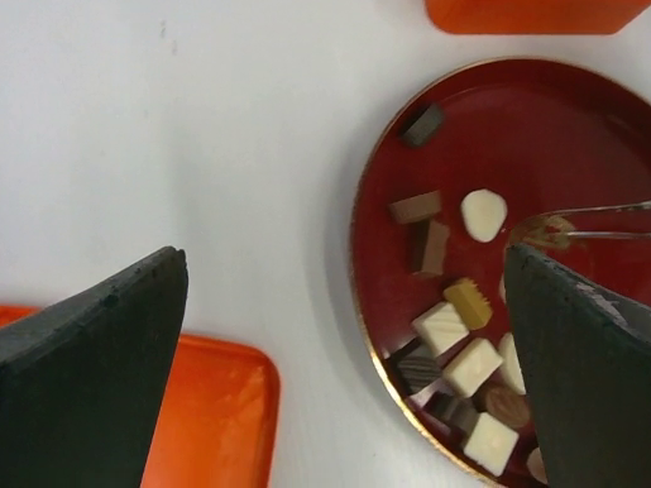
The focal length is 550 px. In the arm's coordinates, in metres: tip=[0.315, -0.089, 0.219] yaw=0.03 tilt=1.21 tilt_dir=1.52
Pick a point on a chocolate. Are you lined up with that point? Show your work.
Chocolate: pixel (415, 209)
Going straight down, the gripper lands at: (281, 318)
Error right in the image ≈ 0.082 m
Error up in the image ≈ 0.068 m
Image right, in the arm's axes = (cos(yaw), sin(yaw)) = (cos(0.03), sin(0.03)) = (1.000, 0.030)
Image up, in the arm's axes = (-sin(yaw), cos(yaw)) = (-0.030, 1.000)
Move = error right * image right + error up * image up = 0.082 * (1.000, 0.030) + 0.068 * (-0.030, 1.000) = (0.080, 0.070) m
Goal = tip + move = (0.315, -0.089) + (0.080, 0.070) = (0.395, -0.019) m
Distance to move = sqrt(0.080^2 + 0.070^2) = 0.106 m
Lined up (within 0.02 m)? 0.106 >= 0.02, so no
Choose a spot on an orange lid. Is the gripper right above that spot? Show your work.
Orange lid: pixel (214, 438)
Going straight down, the gripper lands at: (281, 318)
Error right in the image ≈ -0.037 m
Error up in the image ≈ -0.068 m
Image right, in the arm's axes = (cos(yaw), sin(yaw)) = (cos(0.03), sin(0.03)) = (1.000, 0.030)
Image up, in the arm's axes = (-sin(yaw), cos(yaw)) = (-0.030, 1.000)
Move = error right * image right + error up * image up = -0.037 * (1.000, 0.030) + (-0.068) * (-0.030, 1.000) = (-0.035, -0.069) m
Goal = tip + move = (0.315, -0.089) + (-0.035, -0.069) = (0.280, -0.158) m
Distance to move = sqrt((-0.035)^2 + (-0.069)^2) = 0.077 m
Lined up (within 0.02 m)? 0.077 >= 0.02, so no
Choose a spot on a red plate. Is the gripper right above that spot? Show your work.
Red plate: pixel (553, 139)
Going straight down, the gripper lands at: (281, 318)
Error right in the image ≈ 0.203 m
Error up in the image ≈ 0.134 m
Image right, in the arm's axes = (cos(yaw), sin(yaw)) = (cos(0.03), sin(0.03)) = (1.000, 0.030)
Image up, in the arm's axes = (-sin(yaw), cos(yaw)) = (-0.030, 1.000)
Move = error right * image right + error up * image up = 0.203 * (1.000, 0.030) + 0.134 * (-0.030, 1.000) = (0.199, 0.140) m
Goal = tip + move = (0.315, -0.089) + (0.199, 0.140) = (0.514, 0.051) m
Distance to move = sqrt(0.199^2 + 0.140^2) = 0.243 m
Lined up (within 0.02 m)? 0.243 >= 0.02, so no
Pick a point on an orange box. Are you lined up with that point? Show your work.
Orange box: pixel (474, 6)
Going straight down, the gripper lands at: (281, 318)
Error right in the image ≈ 0.130 m
Error up in the image ≈ 0.218 m
Image right, in the arm's axes = (cos(yaw), sin(yaw)) = (cos(0.03), sin(0.03)) = (1.000, 0.030)
Image up, in the arm's axes = (-sin(yaw), cos(yaw)) = (-0.030, 1.000)
Move = error right * image right + error up * image up = 0.130 * (1.000, 0.030) + 0.218 * (-0.030, 1.000) = (0.123, 0.222) m
Goal = tip + move = (0.315, -0.089) + (0.123, 0.222) = (0.438, 0.133) m
Distance to move = sqrt(0.123^2 + 0.222^2) = 0.254 m
Lined up (within 0.02 m)? 0.254 >= 0.02, so no
